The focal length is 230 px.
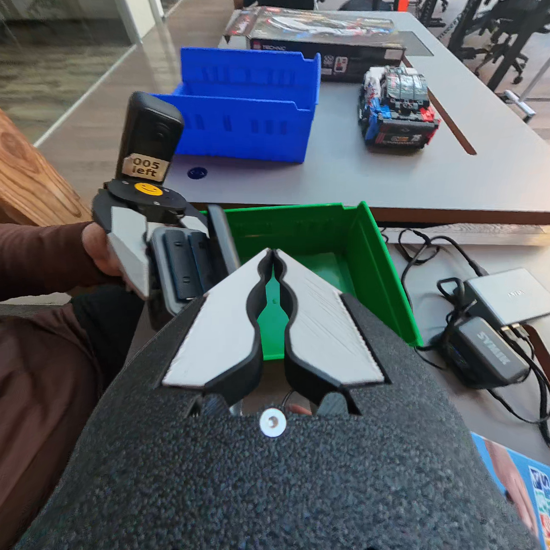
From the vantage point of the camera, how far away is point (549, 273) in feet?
1.289

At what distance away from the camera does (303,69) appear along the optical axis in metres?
0.465

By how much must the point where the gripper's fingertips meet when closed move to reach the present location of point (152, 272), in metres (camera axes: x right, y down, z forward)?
(-0.092, 0.012, 0.021)

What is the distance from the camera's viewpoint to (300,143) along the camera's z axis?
399 mm

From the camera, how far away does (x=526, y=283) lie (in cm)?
34.3

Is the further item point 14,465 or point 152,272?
point 14,465

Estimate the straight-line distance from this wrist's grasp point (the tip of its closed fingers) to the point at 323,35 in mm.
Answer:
748

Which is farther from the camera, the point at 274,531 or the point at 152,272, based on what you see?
the point at 152,272

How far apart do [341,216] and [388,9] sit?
2.843 m

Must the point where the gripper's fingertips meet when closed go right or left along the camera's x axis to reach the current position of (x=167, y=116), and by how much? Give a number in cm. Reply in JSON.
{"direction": "left", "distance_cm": 9.6}

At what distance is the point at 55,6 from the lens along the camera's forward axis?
118.24 inches

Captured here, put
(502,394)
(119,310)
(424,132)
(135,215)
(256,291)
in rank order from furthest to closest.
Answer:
1. (119,310)
2. (424,132)
3. (502,394)
4. (135,215)
5. (256,291)

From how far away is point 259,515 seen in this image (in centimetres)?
3.9

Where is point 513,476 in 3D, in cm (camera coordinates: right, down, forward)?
(15.4, 13.1, 14.9)

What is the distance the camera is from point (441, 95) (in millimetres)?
585

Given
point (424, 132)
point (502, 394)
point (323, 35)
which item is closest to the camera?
point (502, 394)

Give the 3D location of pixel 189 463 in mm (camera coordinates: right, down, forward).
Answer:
(-17, 37, 45)

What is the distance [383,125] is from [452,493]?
0.517m

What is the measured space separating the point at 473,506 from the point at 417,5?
18.207 feet

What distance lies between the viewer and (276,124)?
14.69 inches

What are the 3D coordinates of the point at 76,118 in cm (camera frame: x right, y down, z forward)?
(-177.8, -140.1, 206.5)

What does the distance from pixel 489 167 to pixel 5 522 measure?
2.833ft

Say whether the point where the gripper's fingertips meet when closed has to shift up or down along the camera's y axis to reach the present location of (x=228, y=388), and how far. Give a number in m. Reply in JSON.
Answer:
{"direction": "down", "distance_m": 0.047}

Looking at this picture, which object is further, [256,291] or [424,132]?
[424,132]

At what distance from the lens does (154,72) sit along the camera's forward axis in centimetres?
260.4

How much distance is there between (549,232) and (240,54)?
0.716 metres

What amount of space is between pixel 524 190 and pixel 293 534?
0.588 metres
